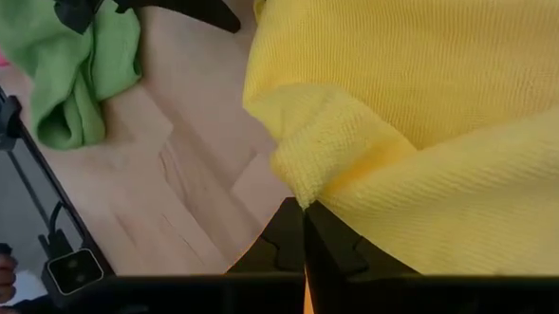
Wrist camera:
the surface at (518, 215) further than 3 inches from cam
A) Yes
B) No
A
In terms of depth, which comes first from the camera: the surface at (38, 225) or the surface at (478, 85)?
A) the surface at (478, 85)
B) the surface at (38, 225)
A
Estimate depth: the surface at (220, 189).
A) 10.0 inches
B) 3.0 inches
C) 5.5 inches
A
